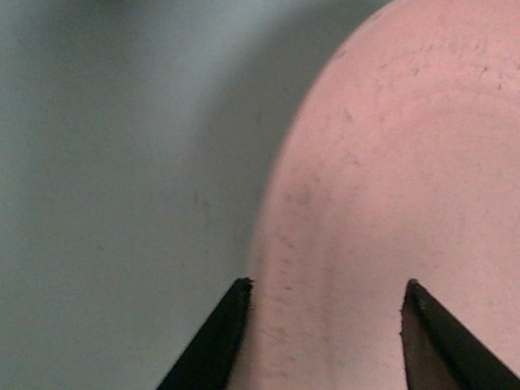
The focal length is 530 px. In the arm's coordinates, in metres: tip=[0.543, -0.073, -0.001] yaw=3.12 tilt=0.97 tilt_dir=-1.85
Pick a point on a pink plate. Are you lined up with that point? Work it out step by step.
Pink plate: pixel (482, 244)
Where the gripper would land, going straight down: (209, 326)
Error right in the image ≈ 0.099 m
Error up in the image ≈ 0.034 m
Image right, in the arm's axes = (cos(yaw), sin(yaw)) = (cos(3.12), sin(3.12)) = (-1.000, 0.022)
Image up, in the arm's axes = (-sin(yaw), cos(yaw)) = (-0.022, -1.000)
Move = error right × image right + error up × image up = 0.099 × (-1.000, 0.022) + 0.034 × (-0.022, -1.000) = (-0.100, -0.032) m
Target = tip + move = (0.543, -0.073) + (-0.100, -0.032) = (0.443, -0.105) m
Length of the move = √((-0.100)² + (-0.032)²) = 0.105 m
Lined up (within 0.02 m)? 0.105 ≥ 0.02, so no
